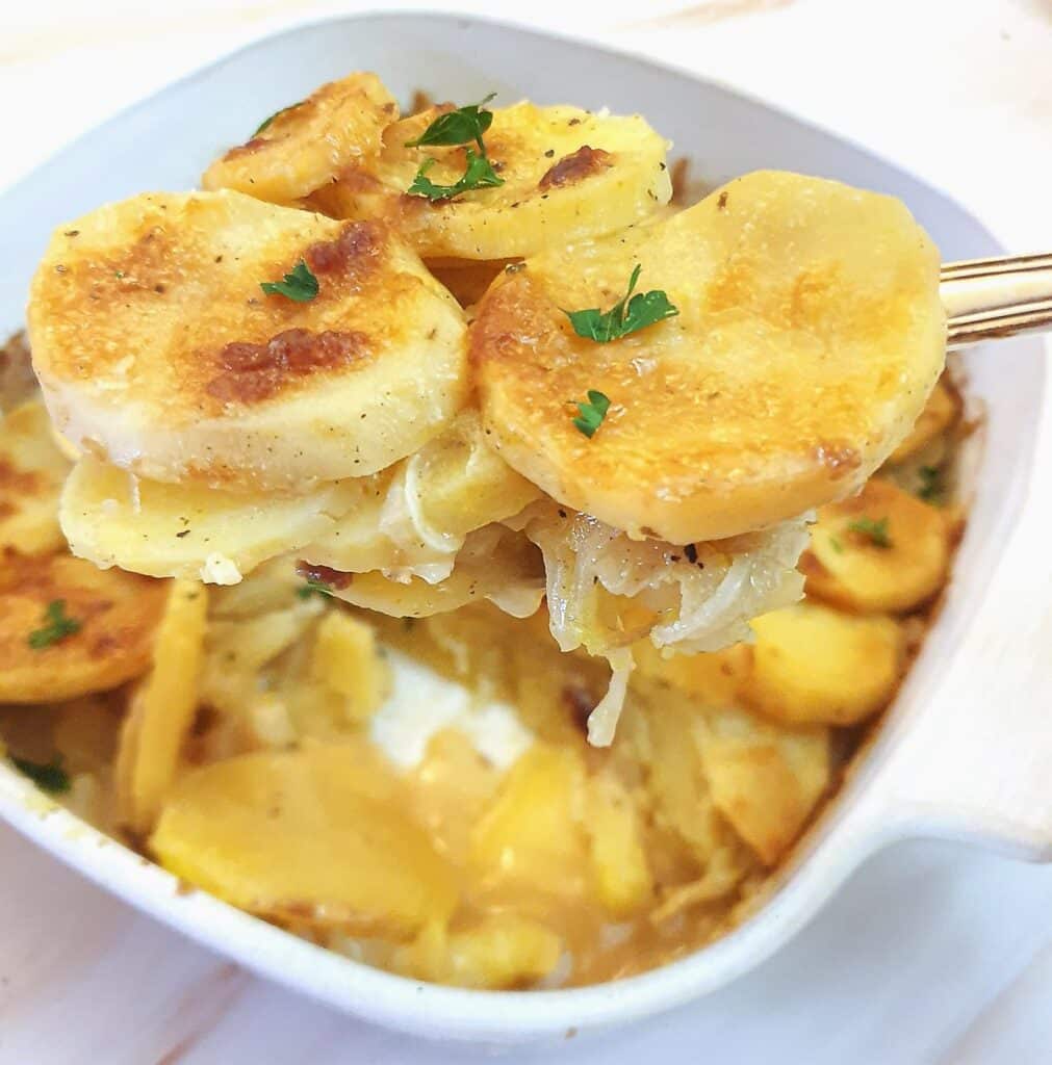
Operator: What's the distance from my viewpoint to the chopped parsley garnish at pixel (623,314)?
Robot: 19.3 centimeters
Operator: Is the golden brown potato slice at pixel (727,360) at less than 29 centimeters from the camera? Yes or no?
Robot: yes
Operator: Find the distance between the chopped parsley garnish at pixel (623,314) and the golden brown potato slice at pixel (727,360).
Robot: 1.4 centimeters
